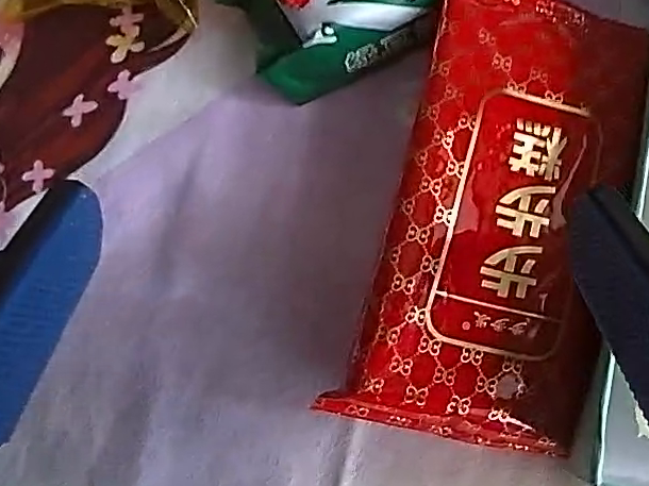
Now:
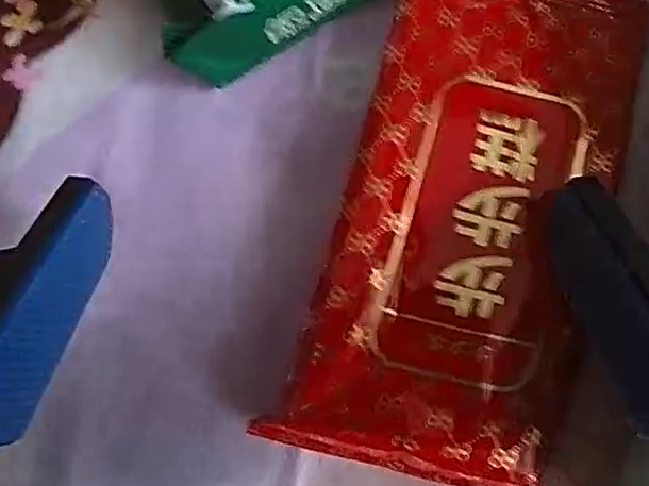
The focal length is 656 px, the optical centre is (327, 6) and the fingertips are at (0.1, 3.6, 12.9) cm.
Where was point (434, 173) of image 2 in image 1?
[477, 173]
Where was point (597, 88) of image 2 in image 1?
[607, 101]
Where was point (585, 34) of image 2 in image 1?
[598, 55]
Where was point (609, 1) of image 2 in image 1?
[615, 28]
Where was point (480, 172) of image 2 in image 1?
[515, 173]
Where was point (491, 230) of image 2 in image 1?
[525, 222]
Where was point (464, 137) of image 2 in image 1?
[501, 142]
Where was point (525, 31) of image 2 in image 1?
[550, 51]
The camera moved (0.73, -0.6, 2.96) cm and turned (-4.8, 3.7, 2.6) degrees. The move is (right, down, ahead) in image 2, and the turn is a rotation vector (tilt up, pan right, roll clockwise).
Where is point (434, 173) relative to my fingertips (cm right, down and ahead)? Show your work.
Match in image 1: (477, 173)
Lens distortion: small
Without the rotation = (477, 173) rotated by (4.8, -3.7, -2.6) degrees = (437, 108)
Disparity in y = 108 - 173 = -65 px
Pixels from centre = 108 - 6 = 102 px
Depth = (focal length * move down - pixels from centre * move ahead) / disparity = (656 * (-0.6) - 102 * 2.96) / (-65) = (-393.6 - 301.92) / (-65) = -695.52 / (-65) = 10.7 cm
Right of the camera = (x - centre x) * depth / focal length = (434 - 327) * 10.7 / 656 = 1.7 cm
Down from the camera = (y - centre y) * depth / focal length = (173 - 6) * 10.7 / 656 = 2.7 cm
Offset = (right, down, depth) - fingertips = (1.7, 2.7, 10.7) - (0.1, 3.6, 12.9) = (1.6, -0.9, -2.2) cm
Between the fingers? maybe
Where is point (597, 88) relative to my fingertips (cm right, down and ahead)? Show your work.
Match in image 1: (607, 101)
Lens distortion: too large to triangulate
Depth ~ 12.4 cm
Right of the camera ~ 5.4 cm
Down from the camera ~ 1.7 cm
Offset = (right, down, depth) - fingertips = (5.4, 1.7, 12.4) - (0.1, 3.6, 12.9) = (5.3, -1.9, -0.5) cm
Between the fingers? no
